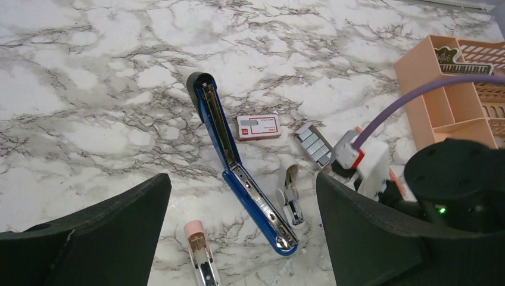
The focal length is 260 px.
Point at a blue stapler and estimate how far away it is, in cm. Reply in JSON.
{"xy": [202, 87], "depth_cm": 28.1}
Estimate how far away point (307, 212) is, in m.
0.397
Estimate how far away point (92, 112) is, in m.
0.369
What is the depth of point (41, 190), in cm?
32.5
